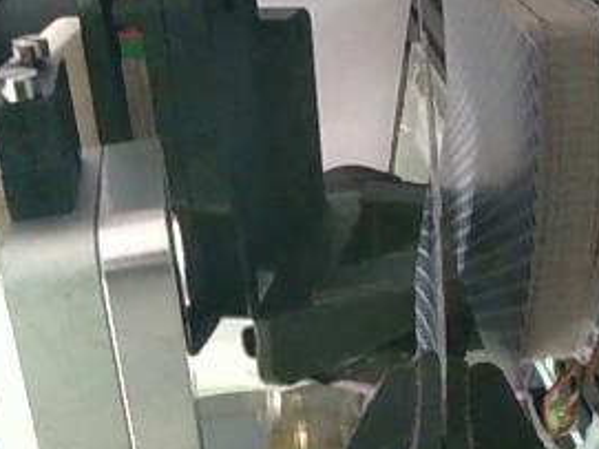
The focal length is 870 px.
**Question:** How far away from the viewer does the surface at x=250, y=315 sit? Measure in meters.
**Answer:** 0.191

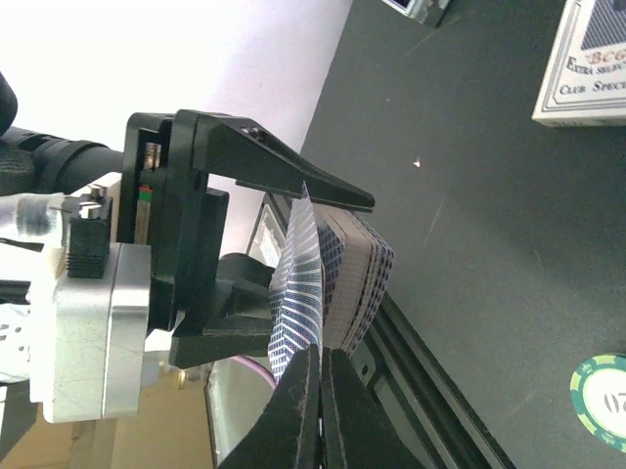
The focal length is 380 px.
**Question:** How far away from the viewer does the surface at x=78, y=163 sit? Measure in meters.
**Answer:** 0.165

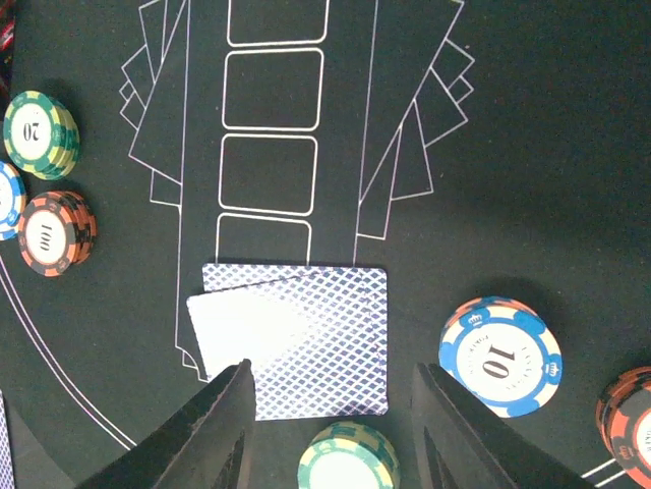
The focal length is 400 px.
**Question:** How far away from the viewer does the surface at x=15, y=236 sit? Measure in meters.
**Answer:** 0.226

